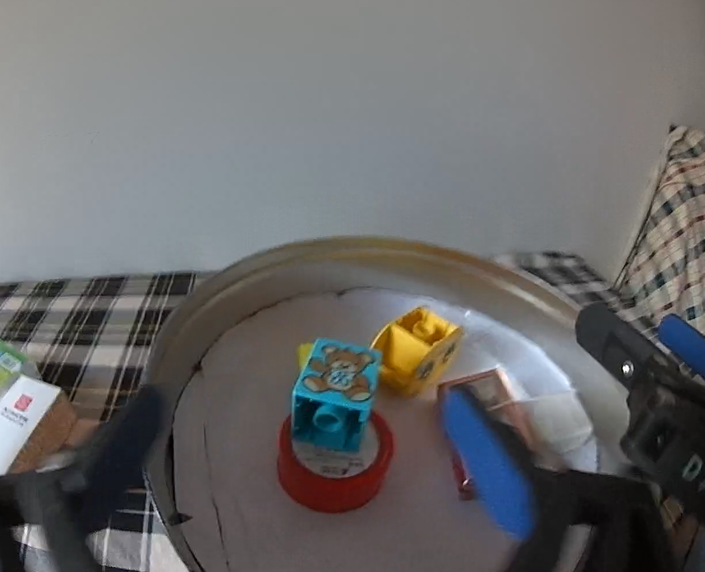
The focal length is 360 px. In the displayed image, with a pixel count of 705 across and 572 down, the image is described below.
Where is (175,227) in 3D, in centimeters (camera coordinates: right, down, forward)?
(-16.4, -5.6, 29.8)

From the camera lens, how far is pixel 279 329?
23.7 cm

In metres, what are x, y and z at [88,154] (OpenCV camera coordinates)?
(-0.234, -0.122, 0.236)

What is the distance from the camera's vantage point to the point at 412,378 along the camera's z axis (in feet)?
0.619

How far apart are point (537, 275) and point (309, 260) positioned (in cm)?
31.3

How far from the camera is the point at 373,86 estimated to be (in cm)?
28.6

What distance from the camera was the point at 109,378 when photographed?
0.188m

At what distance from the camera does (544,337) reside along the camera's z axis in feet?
0.787

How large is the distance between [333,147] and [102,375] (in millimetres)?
269

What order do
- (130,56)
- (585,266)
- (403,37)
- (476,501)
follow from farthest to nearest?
1. (585,266)
2. (403,37)
3. (130,56)
4. (476,501)

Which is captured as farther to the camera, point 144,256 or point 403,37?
point 144,256

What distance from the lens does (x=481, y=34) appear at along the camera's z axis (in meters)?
0.279

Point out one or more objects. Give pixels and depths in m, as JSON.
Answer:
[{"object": "cork-coloured block", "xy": [52, 429], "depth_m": 0.128}]

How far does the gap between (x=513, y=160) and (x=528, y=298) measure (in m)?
0.204

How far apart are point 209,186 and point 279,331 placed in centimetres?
15.4

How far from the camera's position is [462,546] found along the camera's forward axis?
0.128 metres

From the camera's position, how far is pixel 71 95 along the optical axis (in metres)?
0.203

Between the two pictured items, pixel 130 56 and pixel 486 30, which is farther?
pixel 486 30
